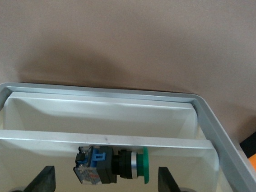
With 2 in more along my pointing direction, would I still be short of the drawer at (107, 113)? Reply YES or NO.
YES
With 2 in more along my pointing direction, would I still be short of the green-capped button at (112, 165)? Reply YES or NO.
NO
